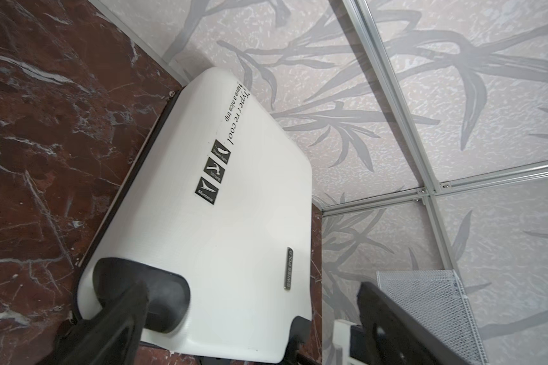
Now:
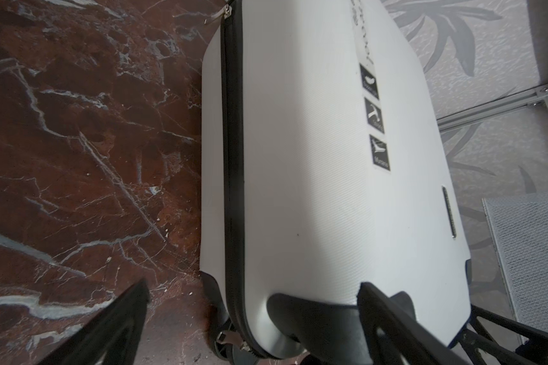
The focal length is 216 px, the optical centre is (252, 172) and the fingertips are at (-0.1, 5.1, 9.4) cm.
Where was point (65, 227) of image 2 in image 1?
out of view
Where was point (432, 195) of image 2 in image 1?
[270, 246]
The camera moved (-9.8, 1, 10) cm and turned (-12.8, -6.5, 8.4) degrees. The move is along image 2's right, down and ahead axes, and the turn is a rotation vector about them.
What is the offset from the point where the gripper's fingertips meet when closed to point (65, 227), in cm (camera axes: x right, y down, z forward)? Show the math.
Same point in image 1: out of view, so can't triangulate
Estimated depth ≈ 20.4 cm
Right of the camera ≈ -17.7 cm
Down from the camera ≈ 4.9 cm
Offset = (right, down, depth) − fingertips = (-17.7, 4.9, 20.4) − (-0.1, 5.1, 9.4) = (-17.6, -0.2, 11.0) cm
Is that point where the fingertips would close? no
